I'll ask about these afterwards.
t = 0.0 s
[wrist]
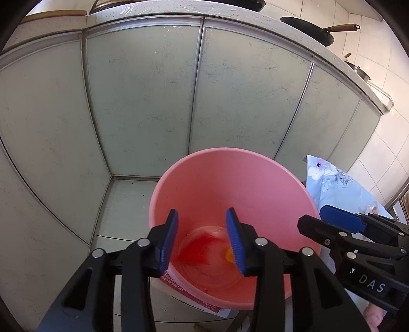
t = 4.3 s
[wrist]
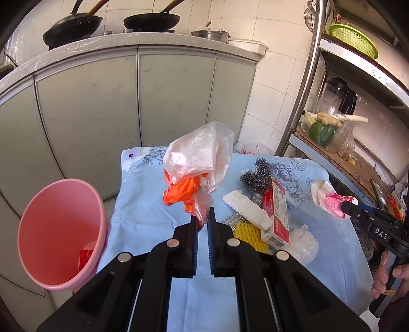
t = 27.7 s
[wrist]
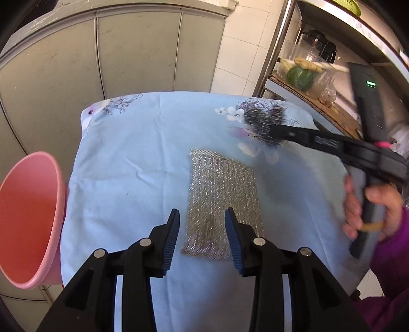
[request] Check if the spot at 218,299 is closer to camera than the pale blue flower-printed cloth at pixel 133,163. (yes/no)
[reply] Yes
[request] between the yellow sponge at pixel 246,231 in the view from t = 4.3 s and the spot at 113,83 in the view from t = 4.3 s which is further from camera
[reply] The spot at 113,83 in the view from t = 4.3 s
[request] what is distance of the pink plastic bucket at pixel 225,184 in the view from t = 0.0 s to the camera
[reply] 28.3 centimeters
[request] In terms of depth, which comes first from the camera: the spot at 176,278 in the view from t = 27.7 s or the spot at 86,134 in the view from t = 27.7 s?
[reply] The spot at 176,278 in the view from t = 27.7 s
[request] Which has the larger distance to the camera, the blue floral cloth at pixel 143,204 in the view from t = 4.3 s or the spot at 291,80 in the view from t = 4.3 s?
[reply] The spot at 291,80 in the view from t = 4.3 s
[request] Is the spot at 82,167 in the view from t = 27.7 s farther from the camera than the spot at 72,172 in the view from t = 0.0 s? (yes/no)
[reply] No
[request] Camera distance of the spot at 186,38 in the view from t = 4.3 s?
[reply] 46.4 centimeters
